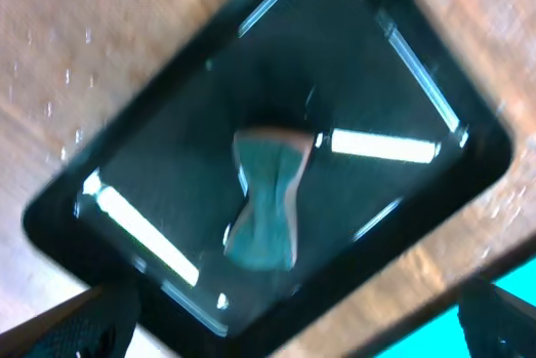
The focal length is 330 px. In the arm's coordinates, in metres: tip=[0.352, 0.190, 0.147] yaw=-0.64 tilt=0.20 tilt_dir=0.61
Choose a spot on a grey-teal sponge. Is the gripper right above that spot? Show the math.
Grey-teal sponge: at (266, 198)
Where the gripper would land: (287, 177)
Offset right in the picture ≈ -0.013 m
Offset up in the picture ≈ -0.015 m
Picture right, in the arm's axes = (cos(yaw), sin(yaw)) = (cos(-0.64), sin(-0.64)) = (0.802, -0.597)
Picture up, in the arm's axes = (-sin(yaw), cos(yaw)) = (0.597, 0.802)
Move = offset right × picture right + offset up × picture up = -0.013 × (0.802, -0.597) + (-0.015) × (0.597, 0.802) = (-0.019, -0.004) m
Goal = tip + move = (0.352, 0.190) + (-0.019, -0.004) = (0.333, 0.186) m
Length of the move = √((-0.019)² + (-0.004)²) = 0.019 m
Lined up (within 0.02 m)? 0.019 < 0.02, so yes
